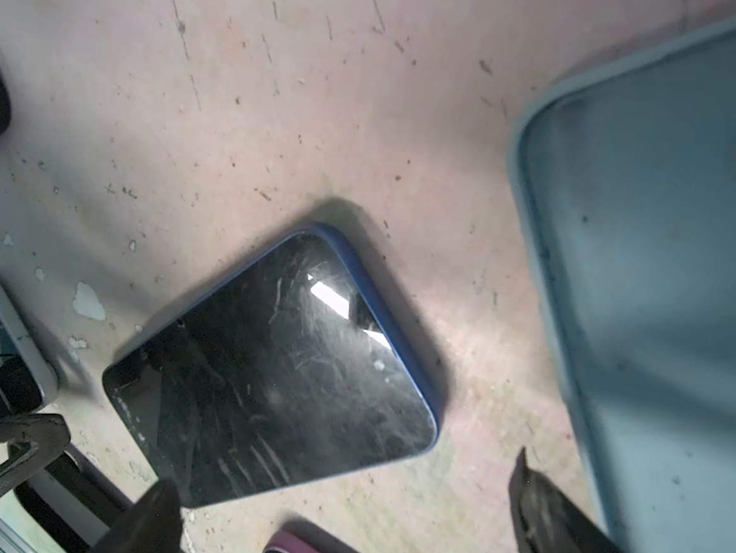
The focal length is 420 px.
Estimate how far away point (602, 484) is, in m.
0.113
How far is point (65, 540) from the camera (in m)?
0.261
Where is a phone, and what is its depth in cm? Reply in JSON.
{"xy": [276, 390], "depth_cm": 14.4}
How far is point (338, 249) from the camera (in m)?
0.117
